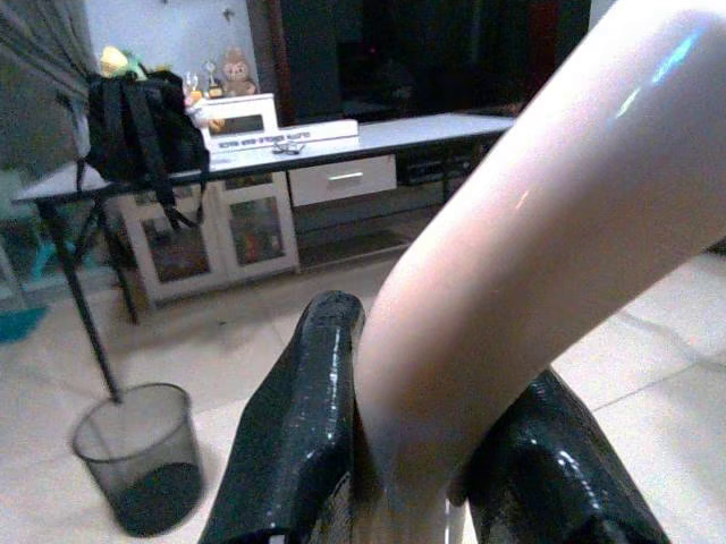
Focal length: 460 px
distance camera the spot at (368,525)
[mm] 69
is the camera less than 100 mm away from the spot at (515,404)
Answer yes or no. Yes.
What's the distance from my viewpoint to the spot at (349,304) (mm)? 84
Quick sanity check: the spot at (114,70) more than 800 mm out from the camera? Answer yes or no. Yes.
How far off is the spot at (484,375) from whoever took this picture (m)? 0.057
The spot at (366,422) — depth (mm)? 63
